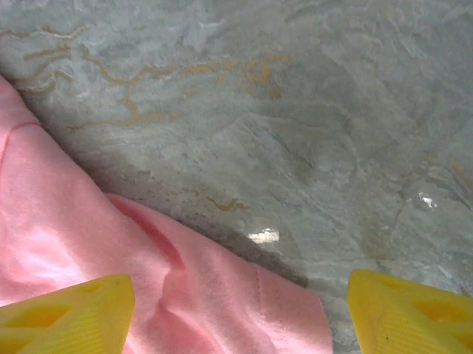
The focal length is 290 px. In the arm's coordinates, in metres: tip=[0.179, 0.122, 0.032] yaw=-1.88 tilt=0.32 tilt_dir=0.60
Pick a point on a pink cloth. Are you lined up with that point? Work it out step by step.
Pink cloth: at (205, 300)
Where the gripper would land: (251, 261)
Offset right in the picture ≈ -0.016 m
Offset up in the picture ≈ -0.013 m
Picture right, in the arm's axes = (cos(yaw), sin(yaw)) = (cos(-1.88), sin(-1.88)) = (-0.304, -0.953)
Picture up, in the arm's axes = (-sin(yaw), cos(yaw)) = (0.953, -0.304)
Move = offset right · picture right + offset up · picture up = -0.016 · (-0.304, -0.953) + (-0.013) · (0.953, -0.304) = (-0.008, 0.019) m
Target = tip + move = (0.179, 0.122) + (-0.008, 0.019) = (0.171, 0.141) m
Distance to move = √((-0.008)² + 0.019²) = 0.021 m
Lined up (within 0.02 m)? 0.021 ≥ 0.02, so no
